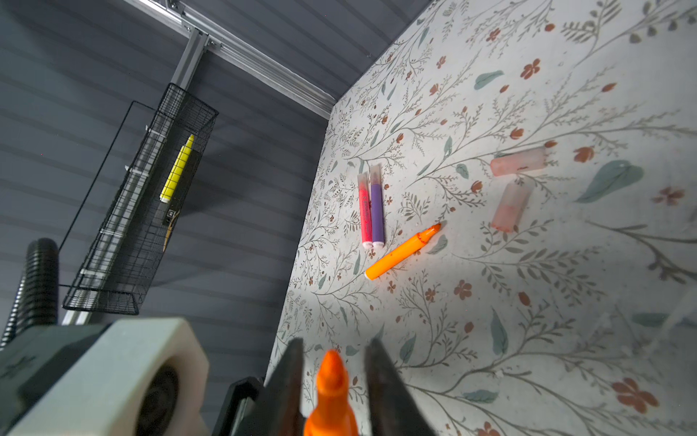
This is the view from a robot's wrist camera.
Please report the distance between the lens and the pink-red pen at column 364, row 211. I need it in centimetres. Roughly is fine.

Roughly 38 cm from the viewpoint.

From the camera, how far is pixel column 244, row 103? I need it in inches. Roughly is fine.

The camera is 26 in from pixel column 244, row 103.

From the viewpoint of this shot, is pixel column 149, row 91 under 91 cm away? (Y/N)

Y

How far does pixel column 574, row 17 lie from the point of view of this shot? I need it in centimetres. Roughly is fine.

Roughly 21 cm from the viewpoint.

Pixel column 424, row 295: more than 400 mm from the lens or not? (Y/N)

N

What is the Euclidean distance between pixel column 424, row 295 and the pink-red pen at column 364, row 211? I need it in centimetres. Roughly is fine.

16 cm

